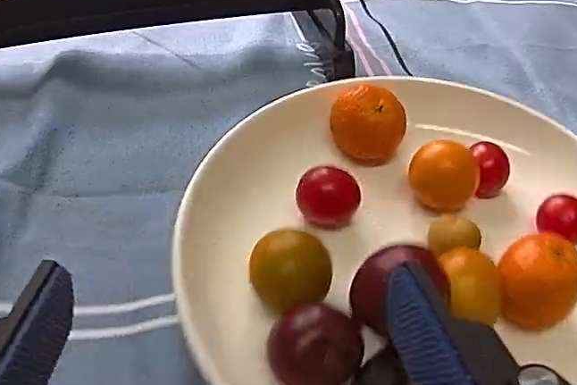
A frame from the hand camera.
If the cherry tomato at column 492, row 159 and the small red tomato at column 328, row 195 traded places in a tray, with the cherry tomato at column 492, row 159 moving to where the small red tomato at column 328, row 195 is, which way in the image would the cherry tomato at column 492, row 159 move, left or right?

Left

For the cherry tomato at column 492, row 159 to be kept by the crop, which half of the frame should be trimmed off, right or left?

Left

